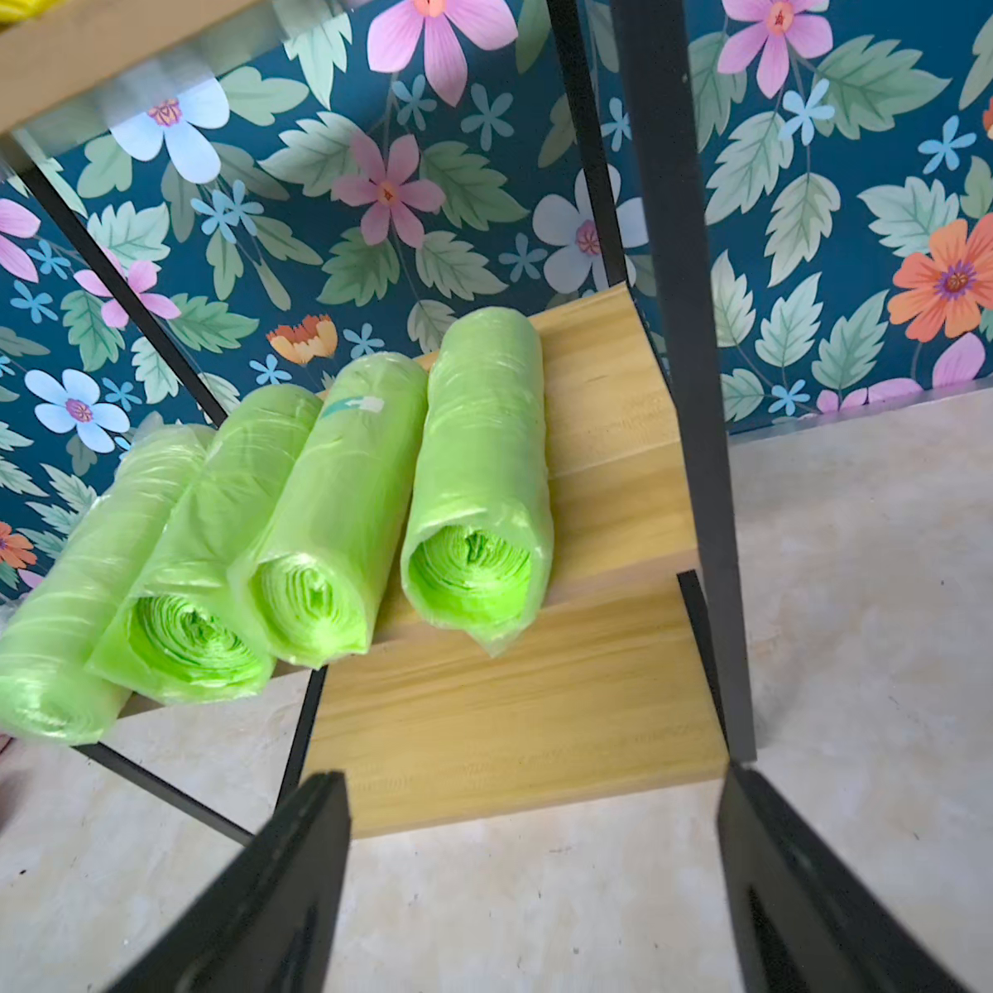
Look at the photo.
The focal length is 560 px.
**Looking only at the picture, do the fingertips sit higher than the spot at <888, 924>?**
yes

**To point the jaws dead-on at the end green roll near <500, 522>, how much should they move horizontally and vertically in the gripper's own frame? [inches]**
left by 0.2, up by 0.4

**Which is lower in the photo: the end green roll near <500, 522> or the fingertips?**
the fingertips

